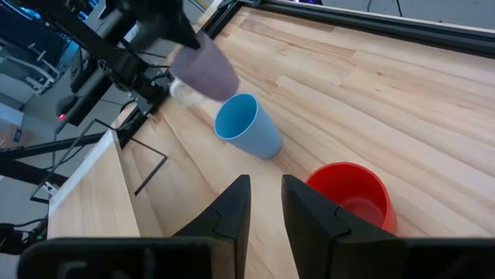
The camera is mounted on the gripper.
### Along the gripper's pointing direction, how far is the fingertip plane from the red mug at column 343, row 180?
Around 15.5 cm forward.

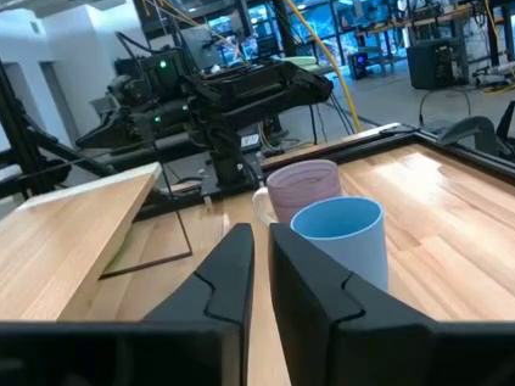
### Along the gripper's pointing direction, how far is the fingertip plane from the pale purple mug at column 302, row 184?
Around 30.5 cm forward.

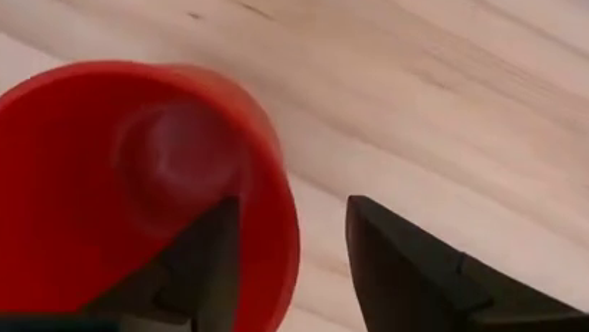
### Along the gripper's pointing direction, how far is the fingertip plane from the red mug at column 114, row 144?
Around 7.3 cm forward.

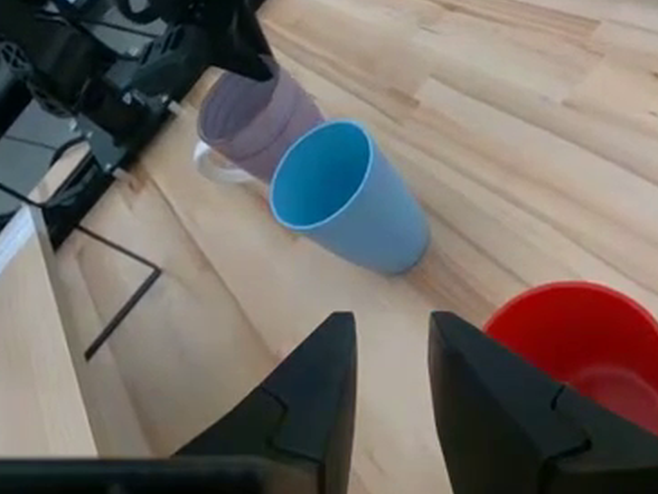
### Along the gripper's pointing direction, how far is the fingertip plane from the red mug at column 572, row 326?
Around 15.5 cm forward.

